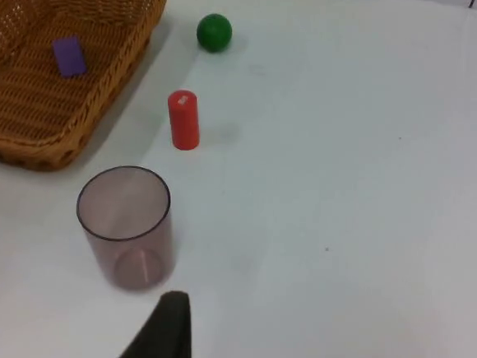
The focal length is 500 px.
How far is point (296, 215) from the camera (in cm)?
47.8
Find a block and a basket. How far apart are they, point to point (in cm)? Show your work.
Block: at (71, 57), depth ≈ 58.0 cm
Basket: at (16, 102), depth ≈ 56.8 cm
Offset across the image ≈ 7.9 cm
Depth offset = 58.0 - 56.8 = 1.2 cm
Total distance = sqrt(offset across the image^2 + depth offset^2) = sqrt(7.9^2 + 1.2^2) = 8.0 cm
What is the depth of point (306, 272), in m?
0.439
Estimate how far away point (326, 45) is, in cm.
64.7
